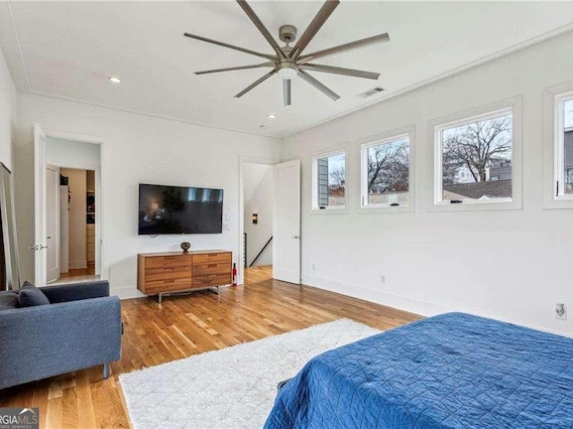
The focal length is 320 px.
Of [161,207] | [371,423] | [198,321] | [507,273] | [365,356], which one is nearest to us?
[371,423]

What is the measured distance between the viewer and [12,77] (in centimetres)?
395

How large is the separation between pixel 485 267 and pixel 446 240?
0.53m

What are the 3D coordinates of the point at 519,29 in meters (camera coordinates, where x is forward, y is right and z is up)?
(2.84, 2.11, 1.68)

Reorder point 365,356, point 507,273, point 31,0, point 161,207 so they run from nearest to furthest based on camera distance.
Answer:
1. point 365,356
2. point 31,0
3. point 507,273
4. point 161,207

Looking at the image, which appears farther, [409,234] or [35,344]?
[409,234]

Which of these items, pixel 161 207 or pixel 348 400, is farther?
pixel 161 207

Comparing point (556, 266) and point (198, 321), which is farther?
point (198, 321)

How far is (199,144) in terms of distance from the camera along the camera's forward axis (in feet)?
19.2

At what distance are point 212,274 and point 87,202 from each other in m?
4.78

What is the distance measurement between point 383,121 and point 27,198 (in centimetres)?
502

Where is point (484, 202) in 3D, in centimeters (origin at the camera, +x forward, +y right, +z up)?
(348, 220, 13)

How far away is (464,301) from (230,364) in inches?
106

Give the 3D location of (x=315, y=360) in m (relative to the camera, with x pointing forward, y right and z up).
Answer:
(1.44, 0.13, -0.66)

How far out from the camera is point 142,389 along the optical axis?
7.79ft

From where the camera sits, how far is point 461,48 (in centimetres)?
317

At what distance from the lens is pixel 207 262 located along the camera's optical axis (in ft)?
17.3

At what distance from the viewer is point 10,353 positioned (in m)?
2.15

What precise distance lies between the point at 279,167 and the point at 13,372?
16.9 ft

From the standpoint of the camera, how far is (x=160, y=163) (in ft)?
17.9

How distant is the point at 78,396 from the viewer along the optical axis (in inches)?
91.6

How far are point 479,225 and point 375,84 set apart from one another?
6.96 feet

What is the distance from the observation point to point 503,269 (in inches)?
130
